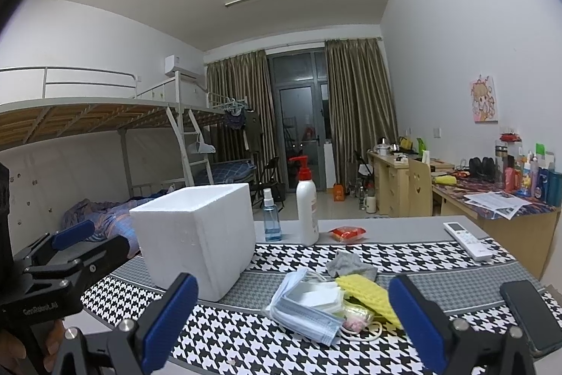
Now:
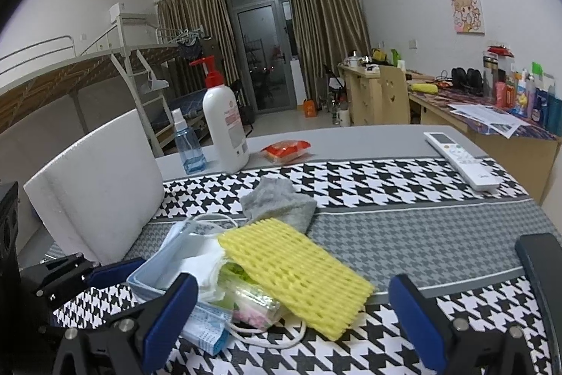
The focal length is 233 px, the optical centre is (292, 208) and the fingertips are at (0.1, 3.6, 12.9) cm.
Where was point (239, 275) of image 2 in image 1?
[347, 300]
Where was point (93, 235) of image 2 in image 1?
[215, 269]
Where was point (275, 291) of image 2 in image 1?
[371, 306]
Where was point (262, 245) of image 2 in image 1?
[359, 285]
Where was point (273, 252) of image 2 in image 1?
[365, 289]
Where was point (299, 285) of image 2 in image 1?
[381, 304]
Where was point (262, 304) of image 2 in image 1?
[361, 315]
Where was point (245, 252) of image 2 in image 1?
[352, 287]
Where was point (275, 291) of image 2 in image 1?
[372, 306]
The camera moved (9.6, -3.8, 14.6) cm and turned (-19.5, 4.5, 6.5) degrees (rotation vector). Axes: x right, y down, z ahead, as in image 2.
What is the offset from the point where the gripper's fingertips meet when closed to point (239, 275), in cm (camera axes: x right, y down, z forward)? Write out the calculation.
Match in image 1: (347, 300)
Lens distortion: too large to triangulate
Depth ≈ 17.0 cm
Right of the camera ≈ -4.1 cm
Down from the camera ≈ 5.1 cm
From the fingertips = (right, down, depth) - fingertips = (-4.1, 5.1, 17.0) - (0.1, 3.6, 12.9) = (-4.2, 1.5, 4.1) cm
Between the fingers? no
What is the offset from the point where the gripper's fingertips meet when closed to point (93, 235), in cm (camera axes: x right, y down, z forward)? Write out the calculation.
Match in image 1: (215, 269)
Lens distortion: too large to triangulate
Depth ≈ 20.2 cm
Right of the camera ≈ -24.0 cm
Down from the camera ≈ 3.3 cm
From the fingertips = (right, down, depth) - fingertips = (-24.0, 3.3, 20.2) - (0.1, 3.6, 12.9) = (-24.1, -0.3, 7.3) cm
Between the fingers? no
